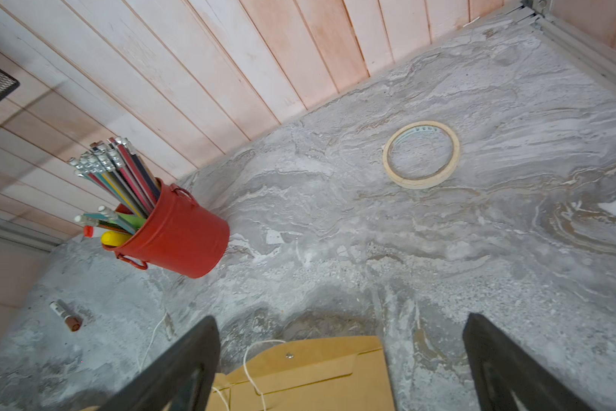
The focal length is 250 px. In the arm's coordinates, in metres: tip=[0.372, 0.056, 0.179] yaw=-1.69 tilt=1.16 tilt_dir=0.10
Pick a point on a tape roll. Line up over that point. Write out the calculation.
Tape roll: at (419, 184)
Where the gripper would land: (431, 364)
Gap right in the image: about 0.019 m, ignoring height (the point only appears left of the landing spot because of the viewpoint)
Gap up in the image: about 0.167 m
Image right, in the arm's axes = (cos(yaw), sin(yaw)) = (cos(-1.69), sin(-1.69)) = (-0.119, -0.993)
Image up, in the arm's axes = (-sin(yaw), cos(yaw)) = (0.993, -0.119)
Move = gap right * image right + gap up * image up = 0.019 * (-0.119, -0.993) + 0.167 * (0.993, -0.119) = (0.164, -0.039) m
Target = tip + move = (0.372, 0.056) + (0.164, -0.039) = (0.536, 0.017) m
Length of the move = sqrt(0.164^2 + (-0.039)^2) = 0.169 m
Already lined up (within 0.02 m)? 0.169 >= 0.02, so no
